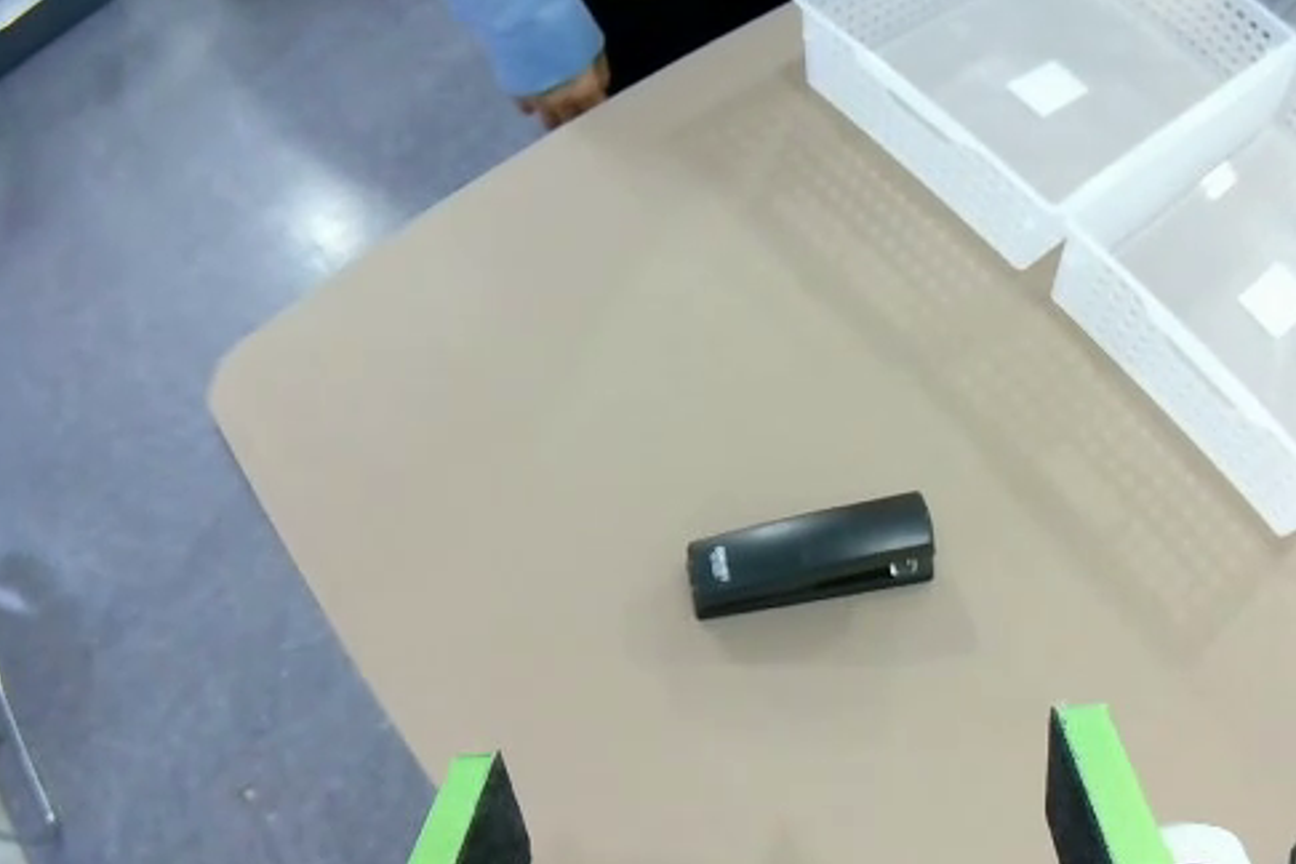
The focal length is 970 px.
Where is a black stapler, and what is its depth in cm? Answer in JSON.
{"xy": [812, 558], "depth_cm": 43.6}
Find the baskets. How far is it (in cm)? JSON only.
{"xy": [905, 129], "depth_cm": 53.7}
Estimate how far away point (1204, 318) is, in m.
0.528
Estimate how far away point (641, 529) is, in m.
0.489
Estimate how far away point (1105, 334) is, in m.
0.508
